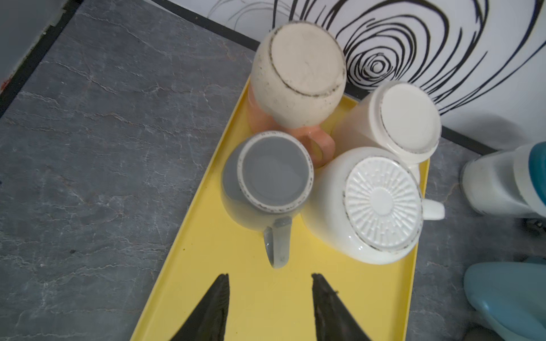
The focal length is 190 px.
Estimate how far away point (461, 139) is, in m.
0.329
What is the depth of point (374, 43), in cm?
25.5
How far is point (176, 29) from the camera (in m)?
0.246
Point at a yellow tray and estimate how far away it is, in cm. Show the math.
Position in the image: (215, 247)
Edges: (188, 210), (408, 310)
Span in the image = sqrt((408 - 188)^2 + (310 - 210)^2) = 242 px
Physical span: about 27.1 cm
Depth = focal length * physical span / span in the image = 190 * 27.1 / 242 = 21.3 cm
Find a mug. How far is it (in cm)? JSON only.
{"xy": [268, 174], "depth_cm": 12.5}
